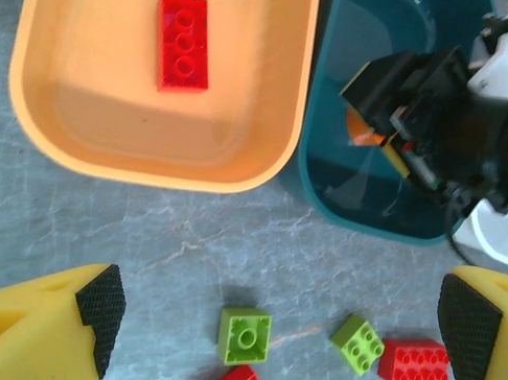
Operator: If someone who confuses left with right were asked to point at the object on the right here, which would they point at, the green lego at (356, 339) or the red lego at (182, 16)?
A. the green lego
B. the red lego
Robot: B
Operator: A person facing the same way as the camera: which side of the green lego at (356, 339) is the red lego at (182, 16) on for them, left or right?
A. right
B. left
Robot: B
